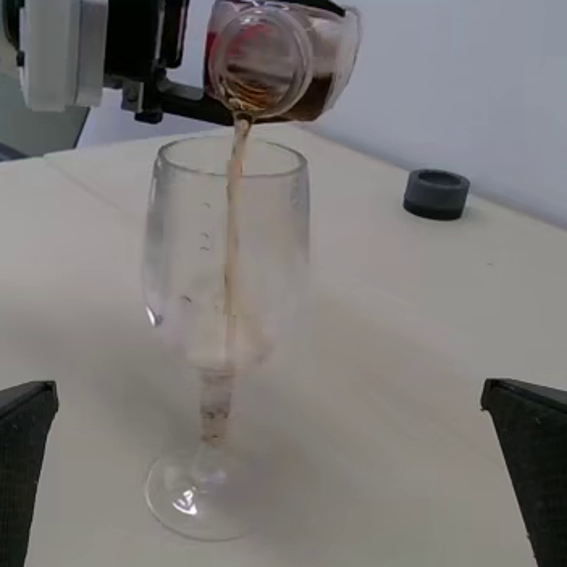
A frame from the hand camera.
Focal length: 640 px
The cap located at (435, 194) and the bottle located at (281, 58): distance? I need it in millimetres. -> 459
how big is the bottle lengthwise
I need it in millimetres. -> 60
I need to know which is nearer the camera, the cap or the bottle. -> bottle
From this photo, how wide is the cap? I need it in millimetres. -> 61
